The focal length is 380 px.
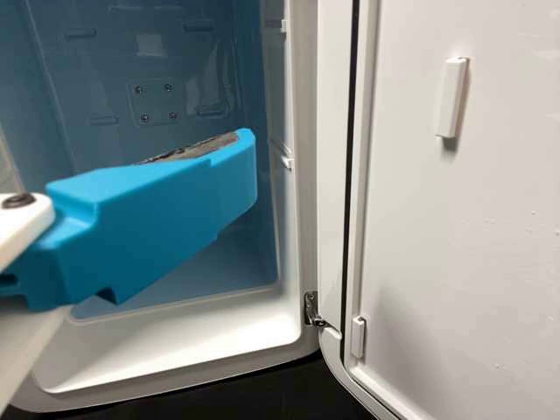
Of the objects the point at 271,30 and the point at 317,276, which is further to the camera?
the point at 317,276

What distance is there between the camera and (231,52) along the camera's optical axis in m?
0.416

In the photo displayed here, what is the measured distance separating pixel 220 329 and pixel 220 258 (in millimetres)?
114

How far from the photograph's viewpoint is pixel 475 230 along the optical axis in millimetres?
187

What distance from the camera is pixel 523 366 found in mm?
189

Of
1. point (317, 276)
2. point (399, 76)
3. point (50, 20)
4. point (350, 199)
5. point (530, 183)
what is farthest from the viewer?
point (50, 20)

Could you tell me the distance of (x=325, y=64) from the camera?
22.5 centimetres

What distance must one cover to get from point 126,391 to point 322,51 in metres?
0.301

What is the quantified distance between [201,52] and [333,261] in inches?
10.80

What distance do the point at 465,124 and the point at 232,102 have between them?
31.0 cm

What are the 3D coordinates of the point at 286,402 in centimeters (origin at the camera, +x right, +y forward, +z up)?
(0.8, 31.8, -15.9)

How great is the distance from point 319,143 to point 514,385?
172mm

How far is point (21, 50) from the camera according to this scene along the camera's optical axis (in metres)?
0.360

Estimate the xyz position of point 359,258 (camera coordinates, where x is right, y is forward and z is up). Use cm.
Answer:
(5.6, 25.7, -3.2)

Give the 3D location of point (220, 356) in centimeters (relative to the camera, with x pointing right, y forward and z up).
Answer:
(-4.8, 32.6, -12.4)

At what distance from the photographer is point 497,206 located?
6.88 inches

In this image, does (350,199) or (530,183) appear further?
(350,199)

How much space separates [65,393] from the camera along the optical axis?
304mm

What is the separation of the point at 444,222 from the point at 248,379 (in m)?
0.230

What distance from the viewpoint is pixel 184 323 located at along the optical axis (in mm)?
363

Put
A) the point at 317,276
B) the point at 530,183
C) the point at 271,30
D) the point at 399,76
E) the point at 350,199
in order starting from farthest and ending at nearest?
the point at 317,276 > the point at 271,30 > the point at 350,199 > the point at 399,76 > the point at 530,183

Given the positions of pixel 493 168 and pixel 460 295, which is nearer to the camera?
pixel 493 168

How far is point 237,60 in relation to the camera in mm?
417
